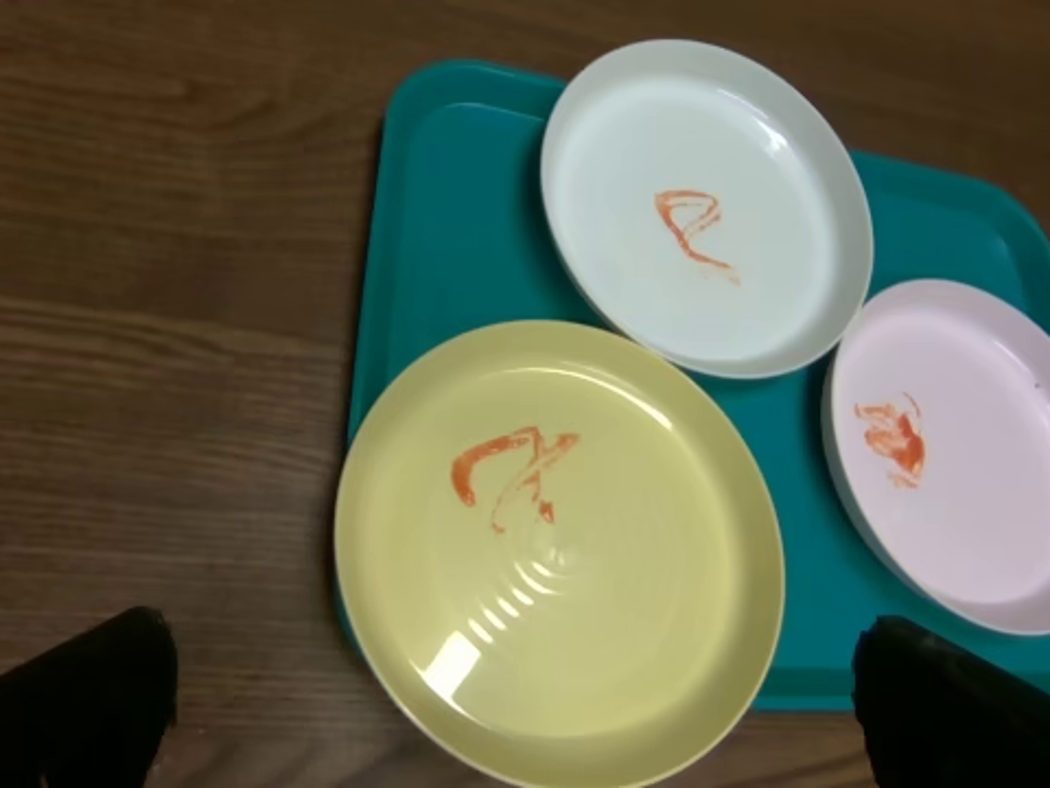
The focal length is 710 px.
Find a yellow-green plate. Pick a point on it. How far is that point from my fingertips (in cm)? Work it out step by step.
Where the fingertips would meet: at (508, 647), depth ≈ 9.5 cm
Yellow-green plate: at (561, 539), depth ≈ 29.3 cm
Forward = object depth - fingertip depth = 29.3 - 9.5 = 19.8 cm
Right of the fingertips ≈ 2.0 cm
Down from the fingertips ≈ 2.5 cm
Distance = √(forward² + right² + down²) = √(19.8² + 2.0² + 2.5²) = 20.1 cm
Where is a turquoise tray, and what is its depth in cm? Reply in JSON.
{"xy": [462, 274], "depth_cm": 33.5}
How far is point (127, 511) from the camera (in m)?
0.265
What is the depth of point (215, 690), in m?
0.254
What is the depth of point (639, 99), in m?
0.376
